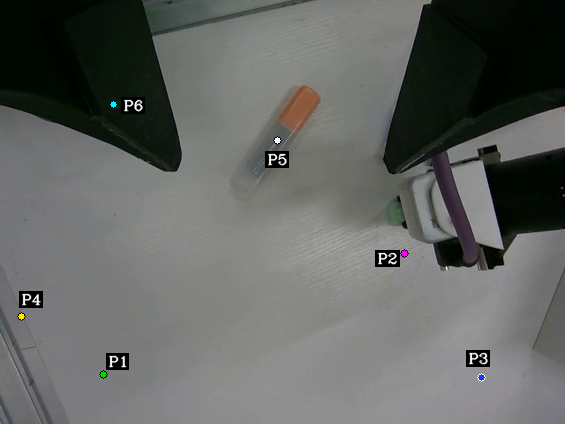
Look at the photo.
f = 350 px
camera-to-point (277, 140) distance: 13.3 in
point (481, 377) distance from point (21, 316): 19.3 in
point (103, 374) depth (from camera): 12.5 in
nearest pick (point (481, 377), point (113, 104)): point (113, 104)
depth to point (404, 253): 14.8 in
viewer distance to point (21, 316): 11.9 in
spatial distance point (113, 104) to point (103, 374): 12.4 in
